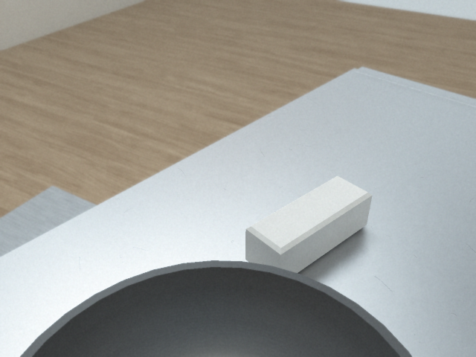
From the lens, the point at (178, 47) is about 355 cm away.
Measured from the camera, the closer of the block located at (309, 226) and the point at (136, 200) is the block located at (309, 226).
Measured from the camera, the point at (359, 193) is 20 cm away.
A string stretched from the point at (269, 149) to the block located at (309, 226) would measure 9 cm.
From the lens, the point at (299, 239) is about 18 cm away.
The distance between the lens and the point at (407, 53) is 343 cm.
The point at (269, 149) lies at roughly 27 cm from the camera.
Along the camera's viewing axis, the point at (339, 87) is 33 cm out.
